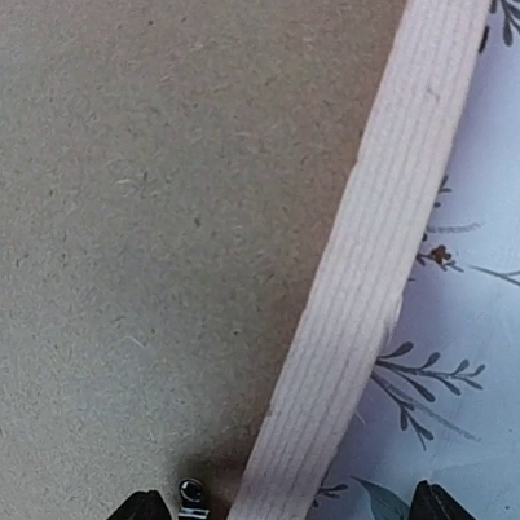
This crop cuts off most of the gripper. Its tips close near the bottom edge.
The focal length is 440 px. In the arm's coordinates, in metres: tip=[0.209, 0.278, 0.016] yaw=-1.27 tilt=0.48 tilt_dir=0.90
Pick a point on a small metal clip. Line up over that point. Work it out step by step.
Small metal clip: at (193, 516)
Spot straight below the gripper: (286, 513)
Error right in the image ≈ -0.025 m
Error up in the image ≈ -0.005 m
Image right, in the arm's axes = (cos(yaw), sin(yaw)) = (cos(-1.27), sin(-1.27)) = (0.296, -0.955)
Image up, in the arm's axes = (-sin(yaw), cos(yaw)) = (0.955, 0.296)
Move = error right × image right + error up × image up = -0.025 × (0.296, -0.955) + (-0.005) × (0.955, 0.296) = (-0.012, 0.022) m
New position = tip + move = (0.209, 0.278) + (-0.012, 0.022) = (0.197, 0.300) m
Length of the move = √((-0.012)² + 0.022²) = 0.025 m
Already lined up (within 0.02 m)? 0.025 ≥ 0.02, so no
